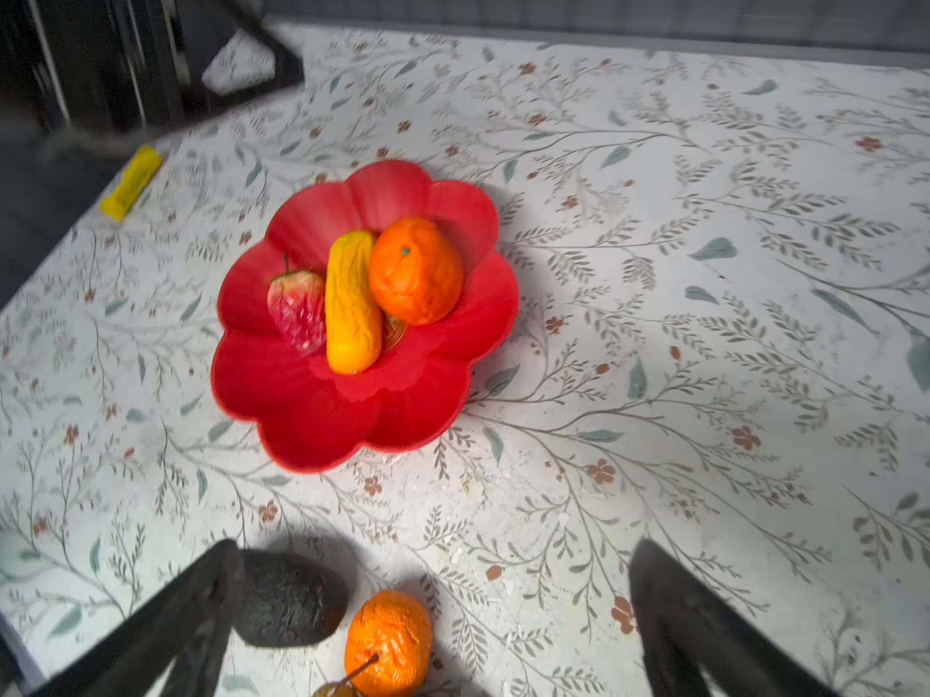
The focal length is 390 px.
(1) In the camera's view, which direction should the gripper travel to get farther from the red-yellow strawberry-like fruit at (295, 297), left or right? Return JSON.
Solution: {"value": "right"}
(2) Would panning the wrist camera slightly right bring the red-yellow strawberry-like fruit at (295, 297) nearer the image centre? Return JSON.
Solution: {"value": "no"}
